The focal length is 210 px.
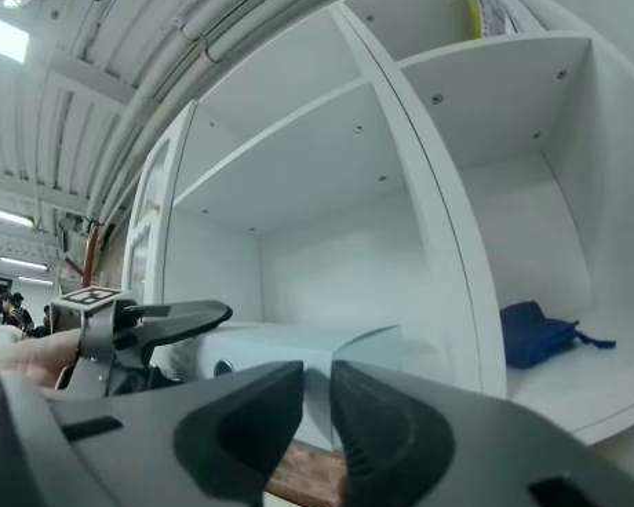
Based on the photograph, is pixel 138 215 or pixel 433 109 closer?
pixel 433 109

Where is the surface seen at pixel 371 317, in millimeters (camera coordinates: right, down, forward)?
(97, 114, 356)

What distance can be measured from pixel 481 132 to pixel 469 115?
4.9 centimetres

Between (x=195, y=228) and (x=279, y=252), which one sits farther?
(x=279, y=252)

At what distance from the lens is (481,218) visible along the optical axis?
0.956 ft

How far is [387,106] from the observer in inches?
6.25

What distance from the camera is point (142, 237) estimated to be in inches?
15.26

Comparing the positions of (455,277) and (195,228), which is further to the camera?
(195,228)

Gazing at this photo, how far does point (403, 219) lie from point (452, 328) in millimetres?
283

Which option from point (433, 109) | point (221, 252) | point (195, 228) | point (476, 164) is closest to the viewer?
point (433, 109)

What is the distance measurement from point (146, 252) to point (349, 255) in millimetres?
410

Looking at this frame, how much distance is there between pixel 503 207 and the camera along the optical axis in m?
0.28

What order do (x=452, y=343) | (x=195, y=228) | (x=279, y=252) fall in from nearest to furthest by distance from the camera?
(x=452, y=343)
(x=195, y=228)
(x=279, y=252)

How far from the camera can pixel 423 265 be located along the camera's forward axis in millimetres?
329

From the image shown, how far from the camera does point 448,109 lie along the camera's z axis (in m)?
0.20

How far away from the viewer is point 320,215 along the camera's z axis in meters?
0.44

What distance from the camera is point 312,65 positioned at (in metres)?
0.38

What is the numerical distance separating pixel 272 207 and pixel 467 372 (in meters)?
0.38

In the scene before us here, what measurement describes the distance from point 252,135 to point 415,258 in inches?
21.58

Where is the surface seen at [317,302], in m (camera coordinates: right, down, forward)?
(0.002, 0.099, 0.414)

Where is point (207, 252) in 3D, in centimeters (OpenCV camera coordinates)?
(-21.8, -0.2, 38.6)

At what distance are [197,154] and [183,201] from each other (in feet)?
0.53

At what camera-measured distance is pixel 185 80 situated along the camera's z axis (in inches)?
30.78
